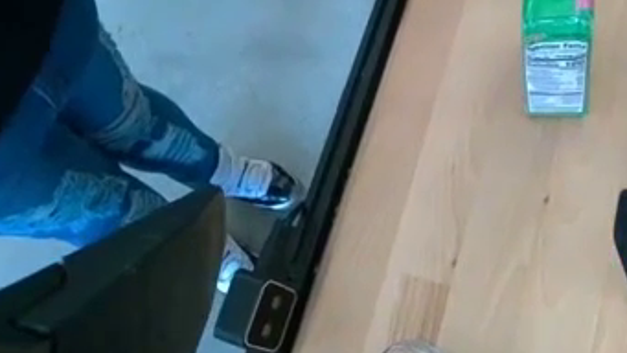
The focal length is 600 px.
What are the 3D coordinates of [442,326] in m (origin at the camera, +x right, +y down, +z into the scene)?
(0.086, 0.098, 0.400)

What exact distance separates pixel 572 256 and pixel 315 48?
4.157ft

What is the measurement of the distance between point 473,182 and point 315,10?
1.287 meters

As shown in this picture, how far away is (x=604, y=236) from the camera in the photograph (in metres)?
0.376

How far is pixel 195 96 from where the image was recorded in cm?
168.3

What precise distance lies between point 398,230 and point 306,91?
113.9cm

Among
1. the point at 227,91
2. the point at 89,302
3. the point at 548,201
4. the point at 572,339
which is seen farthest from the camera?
the point at 227,91

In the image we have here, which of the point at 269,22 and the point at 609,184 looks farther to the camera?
the point at 269,22

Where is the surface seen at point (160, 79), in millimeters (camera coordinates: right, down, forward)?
(-436, -282, 1755)

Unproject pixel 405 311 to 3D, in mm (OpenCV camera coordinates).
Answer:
(64, 91, 413)

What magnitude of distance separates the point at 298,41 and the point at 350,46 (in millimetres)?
158

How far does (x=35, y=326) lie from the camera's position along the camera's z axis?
64mm

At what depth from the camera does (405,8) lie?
49.7cm

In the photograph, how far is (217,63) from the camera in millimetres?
1690

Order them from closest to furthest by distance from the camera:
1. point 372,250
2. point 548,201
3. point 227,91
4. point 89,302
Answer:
point 89,302, point 548,201, point 372,250, point 227,91

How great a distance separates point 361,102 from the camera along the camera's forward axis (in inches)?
18.78

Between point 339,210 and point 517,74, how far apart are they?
0.170 meters

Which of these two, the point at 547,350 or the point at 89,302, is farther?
the point at 547,350

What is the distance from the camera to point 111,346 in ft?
0.241

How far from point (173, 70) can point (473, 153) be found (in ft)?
4.741

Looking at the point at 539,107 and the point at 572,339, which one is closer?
the point at 572,339

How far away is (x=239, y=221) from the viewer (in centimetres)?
148.6

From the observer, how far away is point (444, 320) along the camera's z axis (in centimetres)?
40.1
